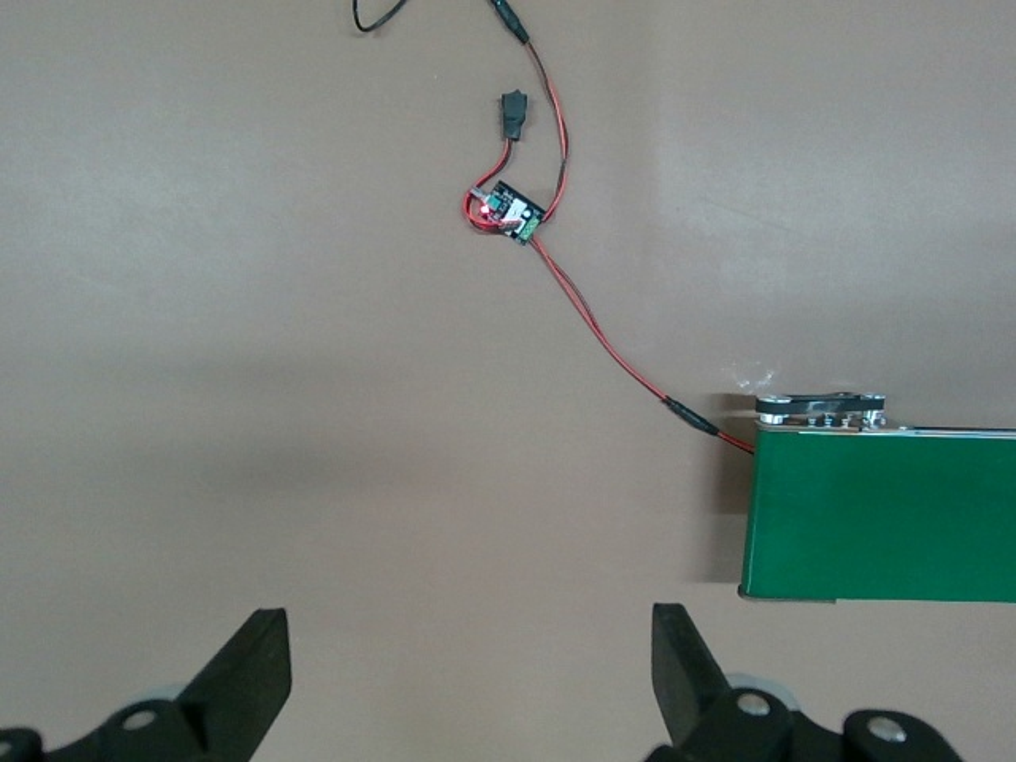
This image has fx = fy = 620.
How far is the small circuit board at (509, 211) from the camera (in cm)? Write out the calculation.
Actual span ≈ 5.0 cm
Endpoints: (487, 196), (535, 229)
Span in pixels = √((535 - 487)² + (229 - 196)²) = 58 px
Depth = focal length × actual span / span in pixels = 620 × 5.0 / 58 = 53.4 cm
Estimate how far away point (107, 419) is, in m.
0.572
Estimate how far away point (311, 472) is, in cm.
58.3
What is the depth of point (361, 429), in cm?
57.7
